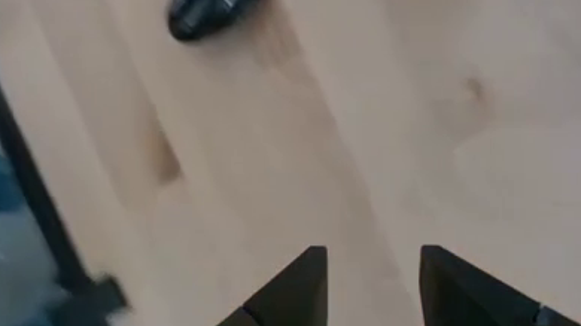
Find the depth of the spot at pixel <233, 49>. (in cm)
27.1 cm
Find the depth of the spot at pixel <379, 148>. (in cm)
25.3 cm
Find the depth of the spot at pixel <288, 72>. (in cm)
26.3 cm
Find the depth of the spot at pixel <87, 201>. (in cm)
31.0 cm
